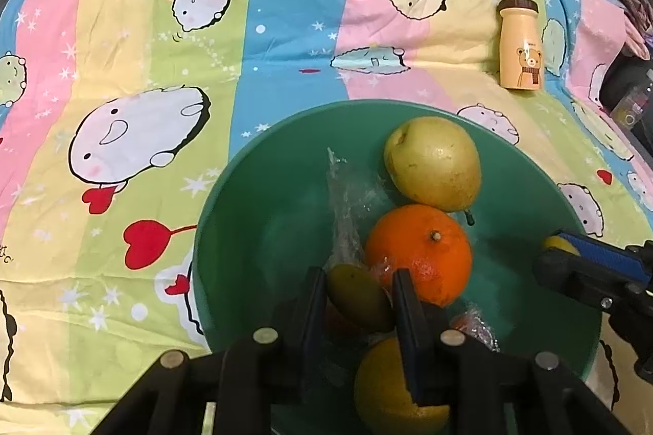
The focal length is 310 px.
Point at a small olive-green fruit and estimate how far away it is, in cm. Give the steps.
Position in the image: (359, 299)
Edge pixels: (332, 268), (391, 331)
Size in the image = sqrt((391 - 332)^2 + (331 - 268)^2) = 86 px
Physical size: about 3.3 cm
Depth = focal length * physical size / size in the image = 310 * 3.3 / 86 = 11.9 cm
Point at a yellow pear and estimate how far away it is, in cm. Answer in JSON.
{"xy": [434, 164], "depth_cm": 17.0}
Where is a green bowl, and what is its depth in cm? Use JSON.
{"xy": [219, 197], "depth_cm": 12.8}
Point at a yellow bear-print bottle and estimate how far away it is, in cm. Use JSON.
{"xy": [519, 49], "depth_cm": 35.9}
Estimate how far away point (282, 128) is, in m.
0.161
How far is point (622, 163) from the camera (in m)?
0.372
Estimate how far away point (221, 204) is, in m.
0.130
